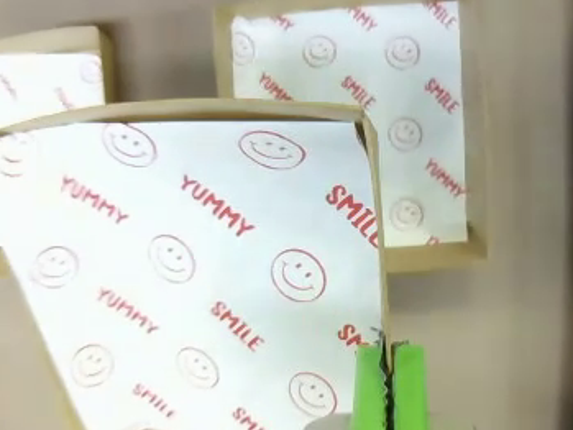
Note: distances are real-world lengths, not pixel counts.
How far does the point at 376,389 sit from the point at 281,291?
0.047 meters

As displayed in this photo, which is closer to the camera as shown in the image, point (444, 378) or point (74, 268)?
point (74, 268)

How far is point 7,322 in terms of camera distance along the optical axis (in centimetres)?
41.1

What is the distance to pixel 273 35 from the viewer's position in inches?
12.35

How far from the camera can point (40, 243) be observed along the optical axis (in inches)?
7.22

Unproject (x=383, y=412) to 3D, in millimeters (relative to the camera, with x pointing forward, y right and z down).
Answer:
(119, 20, 42)

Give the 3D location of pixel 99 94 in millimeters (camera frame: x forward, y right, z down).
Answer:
(346, -115, -72)

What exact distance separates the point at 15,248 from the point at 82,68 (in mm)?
194

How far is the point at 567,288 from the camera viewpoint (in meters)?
0.314

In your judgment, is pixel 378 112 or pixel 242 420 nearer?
pixel 242 420

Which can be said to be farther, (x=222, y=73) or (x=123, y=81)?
(x=123, y=81)

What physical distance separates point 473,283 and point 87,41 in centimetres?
27.1

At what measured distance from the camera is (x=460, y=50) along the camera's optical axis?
29.6 centimetres

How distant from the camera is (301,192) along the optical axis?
153mm

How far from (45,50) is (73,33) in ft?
0.086

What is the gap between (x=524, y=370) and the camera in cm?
33.1

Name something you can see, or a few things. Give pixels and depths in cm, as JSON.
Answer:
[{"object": "lifted box", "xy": [181, 273], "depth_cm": 17.2}]

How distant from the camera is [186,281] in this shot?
17.2 centimetres
